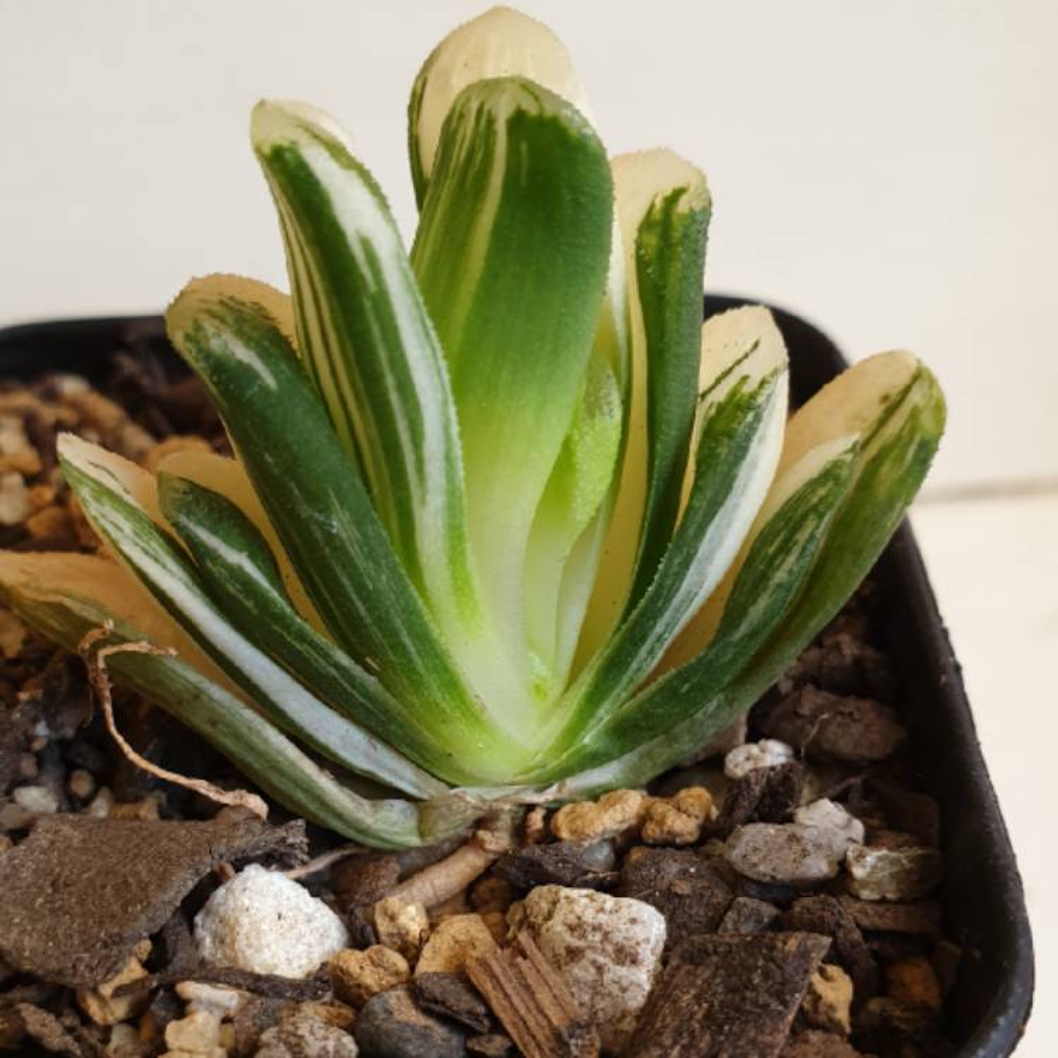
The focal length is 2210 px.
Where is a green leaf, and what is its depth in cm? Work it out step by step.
Position in the image: (514, 305)
Opposite edges: (514, 706), (519, 79)
Size in the image = √((519 − 514)² + (706 − 79)²) = 627 px
True size ≈ 3.8 cm
Distance = focal length × true size / size in the image = 2210 × 3.8 / 627 = 13.4 cm
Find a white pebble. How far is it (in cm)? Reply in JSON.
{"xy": [267, 926], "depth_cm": 14.0}
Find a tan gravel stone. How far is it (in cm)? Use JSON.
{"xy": [601, 816], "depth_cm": 14.8}
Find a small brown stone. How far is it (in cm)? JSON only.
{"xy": [835, 727], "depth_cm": 15.6}
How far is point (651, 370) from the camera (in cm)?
14.1
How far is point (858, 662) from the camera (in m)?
0.162
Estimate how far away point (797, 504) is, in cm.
14.3
